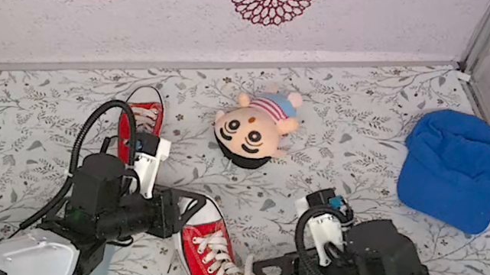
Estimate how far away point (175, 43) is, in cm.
124.5
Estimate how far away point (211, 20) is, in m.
1.208
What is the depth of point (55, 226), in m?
0.721
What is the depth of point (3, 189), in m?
1.044
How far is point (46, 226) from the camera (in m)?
0.706
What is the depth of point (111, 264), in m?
0.949
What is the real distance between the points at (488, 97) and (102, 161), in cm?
92.7
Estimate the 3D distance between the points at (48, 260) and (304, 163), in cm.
60.3
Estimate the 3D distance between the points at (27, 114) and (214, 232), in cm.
49.6
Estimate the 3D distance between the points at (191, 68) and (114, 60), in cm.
17.5
